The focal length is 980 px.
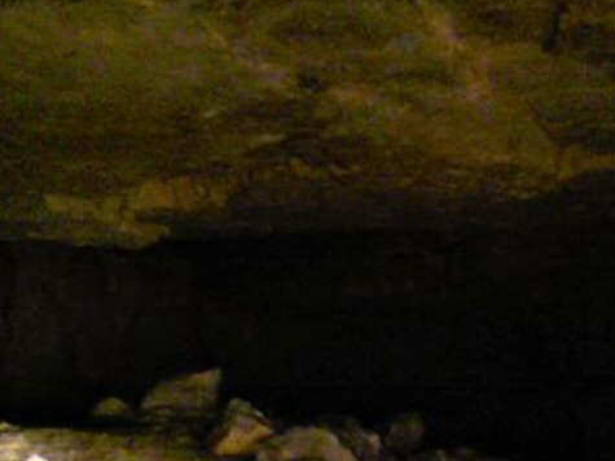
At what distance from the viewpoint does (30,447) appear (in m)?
8.33

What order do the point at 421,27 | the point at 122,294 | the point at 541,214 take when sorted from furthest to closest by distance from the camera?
the point at 122,294
the point at 541,214
the point at 421,27

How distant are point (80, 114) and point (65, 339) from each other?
280 inches

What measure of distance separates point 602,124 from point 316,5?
9.33ft

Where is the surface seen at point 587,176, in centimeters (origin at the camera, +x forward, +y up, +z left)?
(858, 47, -245)

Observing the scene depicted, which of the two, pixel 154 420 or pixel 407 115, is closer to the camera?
pixel 407 115

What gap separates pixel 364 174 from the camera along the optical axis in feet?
27.6

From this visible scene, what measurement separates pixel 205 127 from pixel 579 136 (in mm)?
2919

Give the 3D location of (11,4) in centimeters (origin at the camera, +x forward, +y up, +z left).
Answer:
(568, 124, 163)

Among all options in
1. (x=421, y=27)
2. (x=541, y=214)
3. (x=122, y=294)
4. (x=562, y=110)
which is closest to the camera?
(x=421, y=27)

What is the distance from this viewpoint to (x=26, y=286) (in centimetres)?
1320

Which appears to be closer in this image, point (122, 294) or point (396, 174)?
point (396, 174)

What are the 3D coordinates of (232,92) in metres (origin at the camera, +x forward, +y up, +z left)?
(6.82, 0.93, 0.50)

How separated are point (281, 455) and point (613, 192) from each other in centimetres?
392

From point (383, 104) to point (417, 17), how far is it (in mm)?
1224

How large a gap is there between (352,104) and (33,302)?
7.56 metres

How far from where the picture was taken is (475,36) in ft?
20.2

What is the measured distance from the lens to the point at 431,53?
6.37 meters

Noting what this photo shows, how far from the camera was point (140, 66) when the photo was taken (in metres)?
6.43

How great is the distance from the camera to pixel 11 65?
626 centimetres

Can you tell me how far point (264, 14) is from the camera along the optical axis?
588 cm

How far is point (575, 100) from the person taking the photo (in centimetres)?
710

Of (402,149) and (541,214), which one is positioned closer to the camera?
(402,149)
